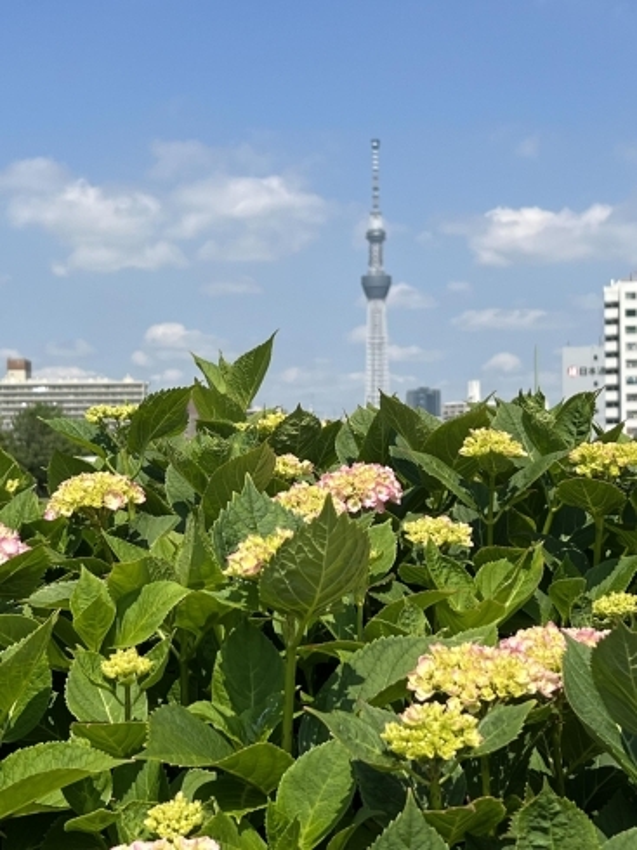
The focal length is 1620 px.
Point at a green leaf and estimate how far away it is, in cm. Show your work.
Location: (249, 684)
Edges: (245, 623), (252, 743)
Size in pixels = √((252 - 245)² + (743 - 623)²) = 120 px
Real size ≈ 11.8 cm
Depth = focal length · real size / size in pixels = 1620 · 11.8 / 120 = 159.3 cm
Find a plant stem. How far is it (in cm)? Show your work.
Location: (290, 684)
Edges: (287, 751), (294, 618)
Size in pixels = √((294 - 287)² + (751 - 618)²) = 133 px
Real size ≈ 12.9 cm
Depth = focal length · real size / size in pixels = 1620 · 12.9 / 133 = 157.1 cm
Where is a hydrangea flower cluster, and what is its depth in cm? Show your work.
Location: (499, 666)
Edges: (408, 686), (606, 634)
Size in pixels = √((606 - 408)² + (686 - 634)²) = 205 px
Real size ≈ 18.9 cm
Depth = focal length · real size / size in pixels = 1620 · 18.9 / 205 = 149.4 cm
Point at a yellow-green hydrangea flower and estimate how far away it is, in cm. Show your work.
Location: (94, 493)
Edges: (49, 500), (139, 486)
Size in pixels = √((139 - 49)² + (500 - 486)²) = 91 px
Real size ≈ 11.5 cm
Depth = focal length · real size / size in pixels = 1620 · 11.5 / 91 = 204.7 cm
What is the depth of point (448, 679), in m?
1.46
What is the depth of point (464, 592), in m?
1.78
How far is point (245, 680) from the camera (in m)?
1.60
